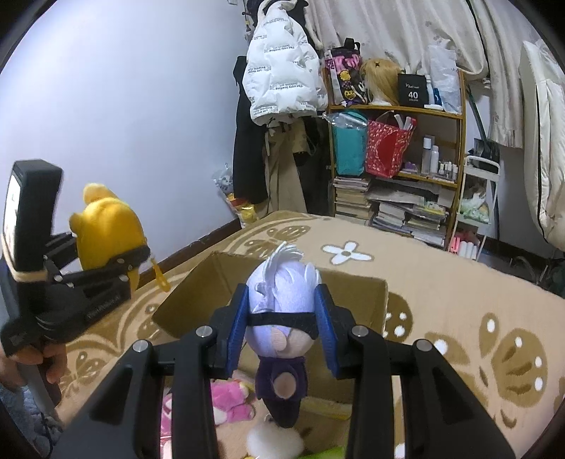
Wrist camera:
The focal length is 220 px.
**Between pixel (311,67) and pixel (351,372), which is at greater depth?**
That would be pixel (311,67).

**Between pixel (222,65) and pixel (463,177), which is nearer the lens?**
pixel (463,177)

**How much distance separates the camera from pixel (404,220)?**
Approximately 102.3 cm.

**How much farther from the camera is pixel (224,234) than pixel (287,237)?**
Estimated 87.2 cm.

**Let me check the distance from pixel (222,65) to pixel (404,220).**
Estimated: 142.1 cm.

